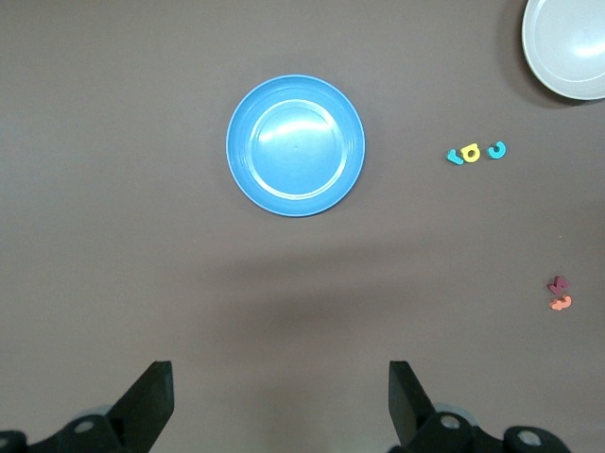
Let me know the depth of point (392, 227). I need it in inches. Reply in plain English.
Roughly 22 in.

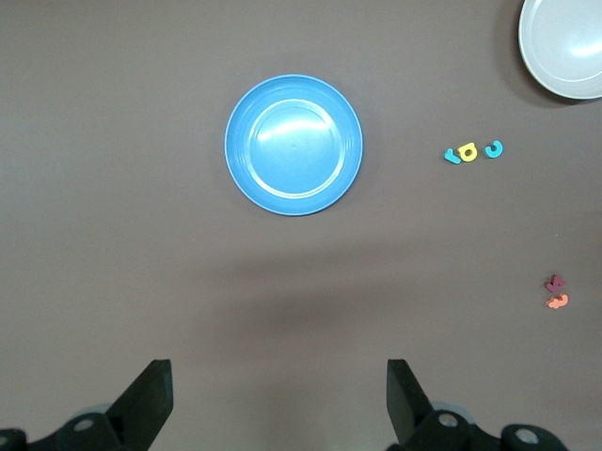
Let me know the depth of point (50, 154). I need it in inches. Reply in plain English.
Roughly 22 in.

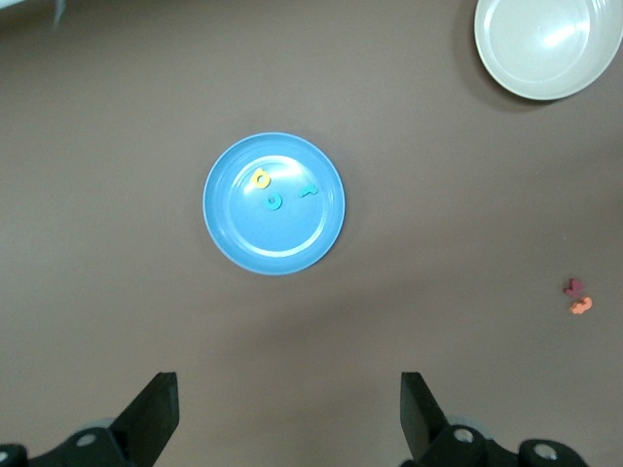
Let me know the depth of point (421, 440). I need it in inches. Reply in plain English.
Roughly 5 in.

